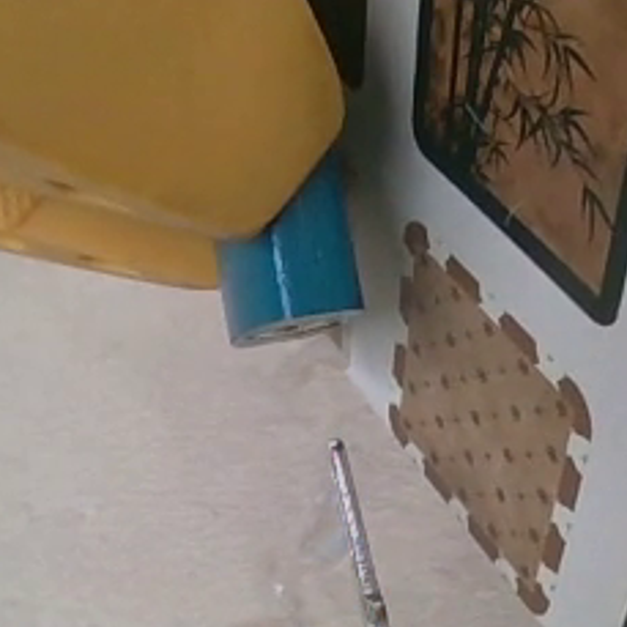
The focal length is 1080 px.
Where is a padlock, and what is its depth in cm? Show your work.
Pixel: (291, 277)
Opposite edges: (221, 259), (351, 239)
Apparent span = √((351 − 221)² + (259 − 239)²) = 132 px
True span ≈ 1.2 cm
Depth = focal length × true span ÷ apparent span = 1080 × 1.2 ÷ 132 = 9.8 cm
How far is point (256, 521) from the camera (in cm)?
19.3
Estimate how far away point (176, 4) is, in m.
0.076
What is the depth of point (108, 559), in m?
0.196
